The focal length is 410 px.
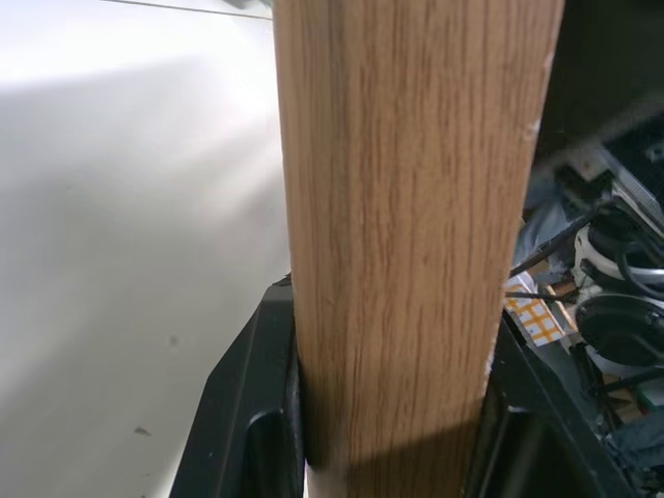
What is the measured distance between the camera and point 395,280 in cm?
5.6

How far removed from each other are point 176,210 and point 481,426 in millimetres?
210

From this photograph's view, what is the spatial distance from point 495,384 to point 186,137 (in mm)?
261

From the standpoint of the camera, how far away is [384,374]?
0.060m

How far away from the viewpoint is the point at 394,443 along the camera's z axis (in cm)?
6.5

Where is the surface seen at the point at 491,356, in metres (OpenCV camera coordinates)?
(0.024, 0.016, 0.062)

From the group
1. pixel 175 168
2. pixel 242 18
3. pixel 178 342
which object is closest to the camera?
pixel 178 342

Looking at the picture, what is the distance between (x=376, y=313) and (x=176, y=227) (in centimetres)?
19.4

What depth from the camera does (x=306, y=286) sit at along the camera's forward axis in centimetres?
6.1

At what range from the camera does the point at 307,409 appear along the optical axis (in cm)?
6.8

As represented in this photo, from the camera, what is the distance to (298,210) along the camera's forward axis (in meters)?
0.060

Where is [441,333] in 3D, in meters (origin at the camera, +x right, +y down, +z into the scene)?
(0.016, 0.012, 0.059)

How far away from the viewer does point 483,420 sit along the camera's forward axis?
64 mm

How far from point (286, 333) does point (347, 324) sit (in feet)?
0.056

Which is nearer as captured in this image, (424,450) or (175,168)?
(424,450)

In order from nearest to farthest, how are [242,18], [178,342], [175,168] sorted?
[178,342], [175,168], [242,18]

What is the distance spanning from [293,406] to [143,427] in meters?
0.128

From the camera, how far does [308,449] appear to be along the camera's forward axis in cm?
7.2

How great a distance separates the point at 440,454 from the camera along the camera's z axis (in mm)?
65

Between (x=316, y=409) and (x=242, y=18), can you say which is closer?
(x=316, y=409)

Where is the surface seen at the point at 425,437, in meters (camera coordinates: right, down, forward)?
(0.015, 0.030, 0.064)

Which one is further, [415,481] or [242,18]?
[242,18]

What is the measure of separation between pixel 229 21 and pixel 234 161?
213 millimetres
